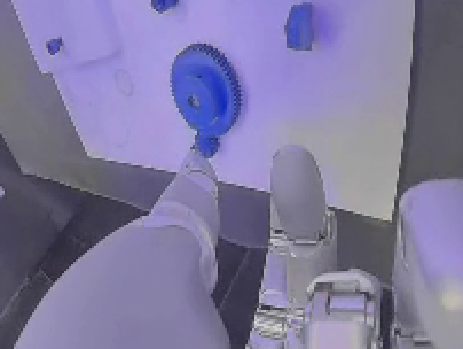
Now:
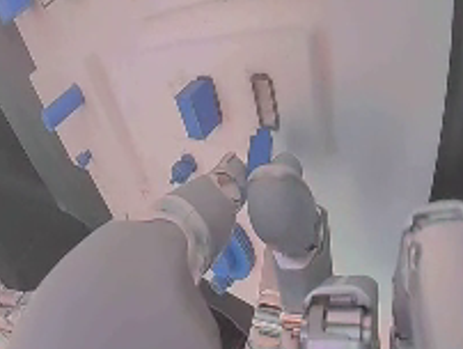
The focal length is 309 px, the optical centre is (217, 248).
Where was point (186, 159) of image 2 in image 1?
out of view
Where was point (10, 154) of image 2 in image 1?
out of view
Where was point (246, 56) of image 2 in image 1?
out of view
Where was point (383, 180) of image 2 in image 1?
out of view
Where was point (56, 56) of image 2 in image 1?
out of view
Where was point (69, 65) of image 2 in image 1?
out of view
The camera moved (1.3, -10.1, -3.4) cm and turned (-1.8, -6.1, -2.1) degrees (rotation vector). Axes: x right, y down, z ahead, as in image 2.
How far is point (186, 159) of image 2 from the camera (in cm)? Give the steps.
Same point in image 1: out of view, so can't triangulate
Depth ≈ 21.4 cm
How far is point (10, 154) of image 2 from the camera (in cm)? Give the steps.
Same point in image 1: out of view, so can't triangulate
Depth ≈ 99.0 cm
